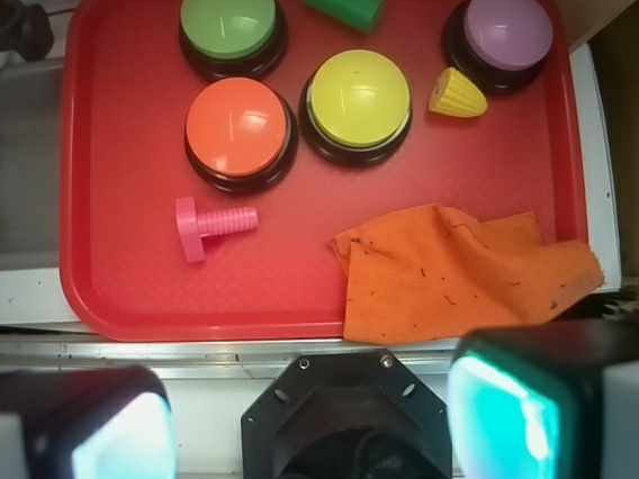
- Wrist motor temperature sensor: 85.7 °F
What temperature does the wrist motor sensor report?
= The wrist motor sensor reports 85.7 °F.
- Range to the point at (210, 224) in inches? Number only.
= 10.8
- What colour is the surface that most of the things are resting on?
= Red
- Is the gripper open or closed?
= The gripper is open.
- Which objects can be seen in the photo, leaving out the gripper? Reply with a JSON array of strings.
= ["red tray", "green round button", "orange round button", "yellow round button", "purple round button", "green object at the top edge", "yellow toy corn piece", "pink toy bolt", "orange cloth"]
